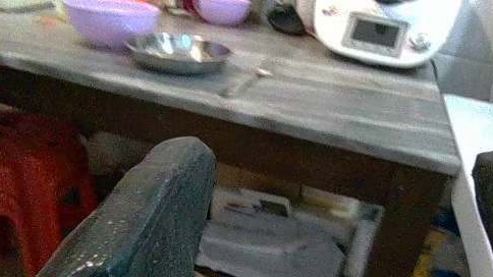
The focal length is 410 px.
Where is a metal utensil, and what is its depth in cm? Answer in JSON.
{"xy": [159, 57], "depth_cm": 53.2}
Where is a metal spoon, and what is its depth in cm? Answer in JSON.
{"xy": [263, 72], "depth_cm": 62.6}
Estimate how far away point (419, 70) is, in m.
0.85
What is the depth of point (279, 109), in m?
0.50
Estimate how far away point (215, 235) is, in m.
0.93
